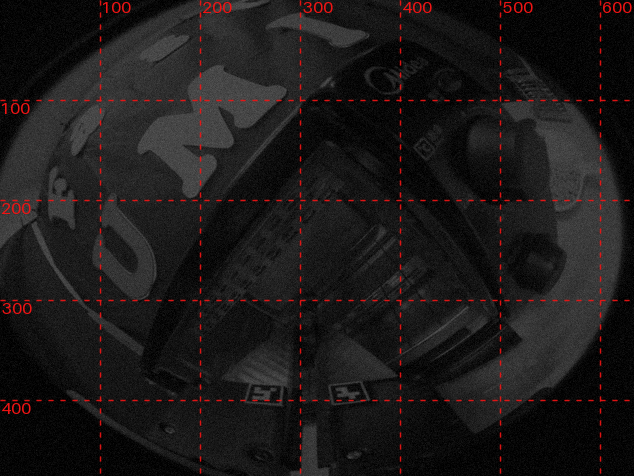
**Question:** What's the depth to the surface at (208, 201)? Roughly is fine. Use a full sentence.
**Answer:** The depth of the surface at (208, 201) is 42 centimeters.

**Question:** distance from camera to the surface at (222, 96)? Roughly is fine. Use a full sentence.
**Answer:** Along the camera's viewing axis, the surface at (222, 96) is 36 centimeters out.

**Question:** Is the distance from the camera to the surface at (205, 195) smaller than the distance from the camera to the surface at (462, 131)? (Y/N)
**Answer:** N

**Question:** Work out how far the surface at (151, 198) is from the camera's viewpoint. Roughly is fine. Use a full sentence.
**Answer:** The distance between the lens and the surface at (151, 198) is 41 centimeters.

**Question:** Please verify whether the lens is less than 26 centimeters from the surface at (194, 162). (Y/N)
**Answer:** N

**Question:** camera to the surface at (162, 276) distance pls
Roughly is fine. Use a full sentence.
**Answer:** The surface at (162, 276) appears at a camera distance of 45 centimeters.

